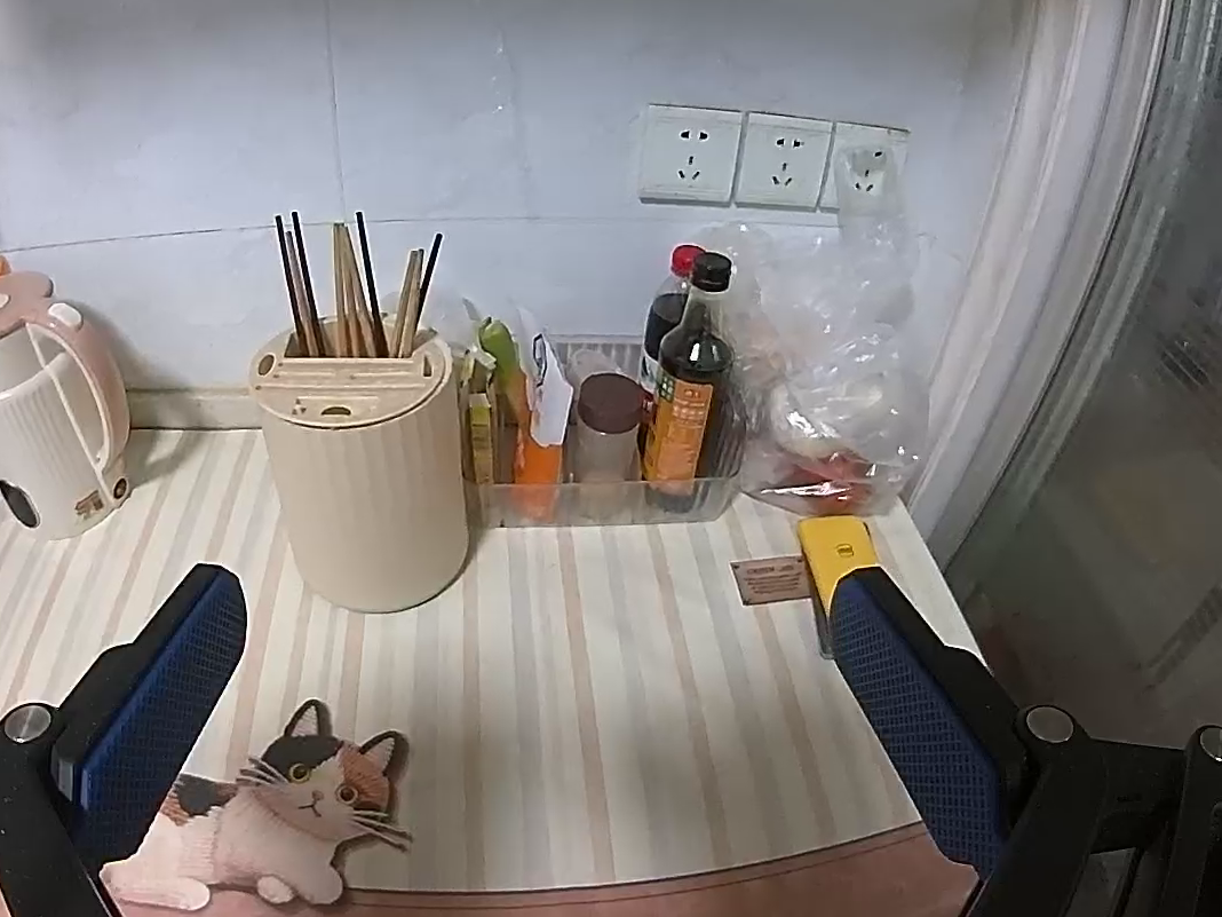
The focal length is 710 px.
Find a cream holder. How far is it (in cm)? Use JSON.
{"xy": [365, 473], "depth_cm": 45.4}
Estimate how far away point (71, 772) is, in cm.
6.1
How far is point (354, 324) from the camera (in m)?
0.52
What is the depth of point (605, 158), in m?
0.58
